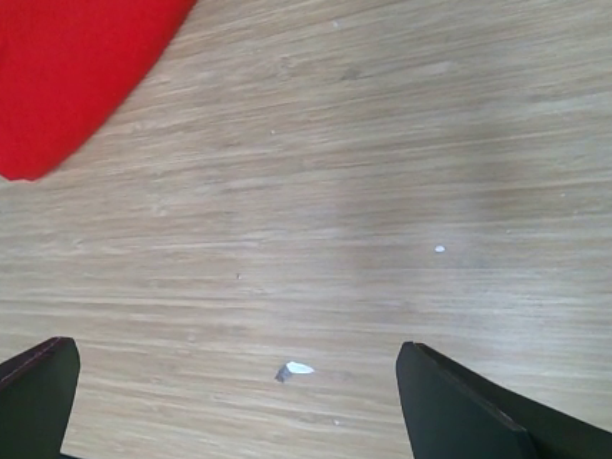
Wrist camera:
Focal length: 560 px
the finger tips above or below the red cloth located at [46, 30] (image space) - Below.
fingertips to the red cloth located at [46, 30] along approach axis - 9 inches.
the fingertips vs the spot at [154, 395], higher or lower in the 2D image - Higher.
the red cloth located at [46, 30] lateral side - Left.
